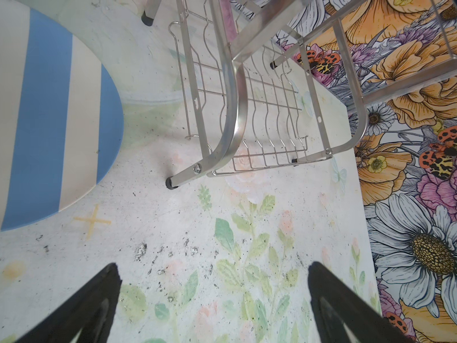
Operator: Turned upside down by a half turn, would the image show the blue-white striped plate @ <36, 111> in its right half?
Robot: Yes.
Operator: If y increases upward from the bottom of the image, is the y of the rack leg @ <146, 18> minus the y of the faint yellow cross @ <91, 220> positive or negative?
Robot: Positive.
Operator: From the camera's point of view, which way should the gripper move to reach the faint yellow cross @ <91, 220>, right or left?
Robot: Left.
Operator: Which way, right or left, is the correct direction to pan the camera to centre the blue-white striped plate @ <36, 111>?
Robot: Left.
